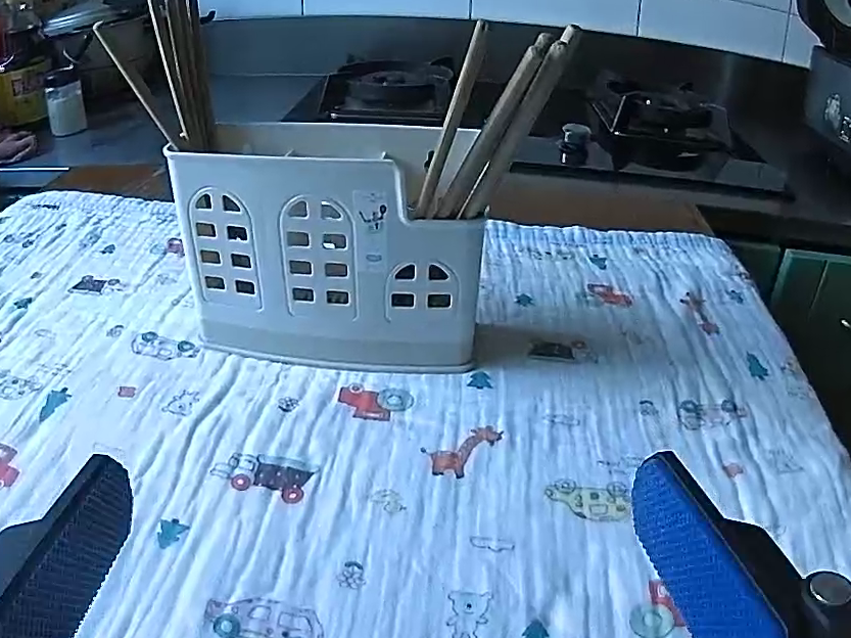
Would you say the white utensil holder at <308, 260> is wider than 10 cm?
yes
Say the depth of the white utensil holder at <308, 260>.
373 mm
